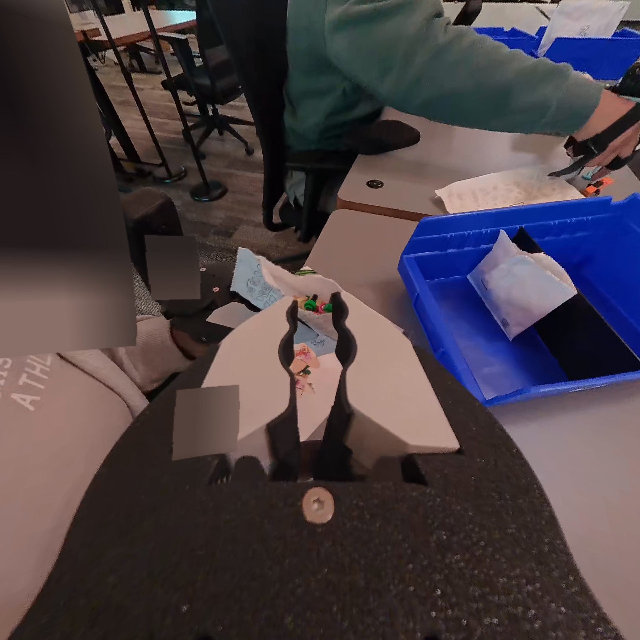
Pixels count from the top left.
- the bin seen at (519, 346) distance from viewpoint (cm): 33.1
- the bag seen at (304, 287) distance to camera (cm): 16.6
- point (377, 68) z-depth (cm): 46.9
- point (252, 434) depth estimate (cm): 6.5
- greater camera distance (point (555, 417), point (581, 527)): point (555, 417)
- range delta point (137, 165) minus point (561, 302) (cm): 183.4
